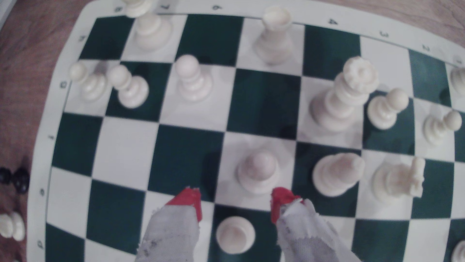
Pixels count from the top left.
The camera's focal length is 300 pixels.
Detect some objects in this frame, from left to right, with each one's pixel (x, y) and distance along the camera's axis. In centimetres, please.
- black chess piece: [20, 179], 14.4 cm
- white chess pawn: [92, 86], 15.7 cm
- green white chessboard: [101, 169], 15.3 cm
- white chess pawn: [133, 91], 15.4 cm
- white chess pawn: [153, 31], 15.9 cm
- white chess pawn: [194, 85], 15.2 cm
- white chess pawn: [234, 235], 13.4 cm
- white chess pawn: [259, 173], 13.5 cm
- white chess pawn: [274, 45], 15.2 cm
- white chess pawn: [333, 175], 12.6 cm
- white chess knight: [333, 109], 14.2 cm
- white chess pawn: [382, 111], 14.7 cm
- white chess pawn: [390, 182], 13.0 cm
- white chess pawn: [434, 129], 14.4 cm

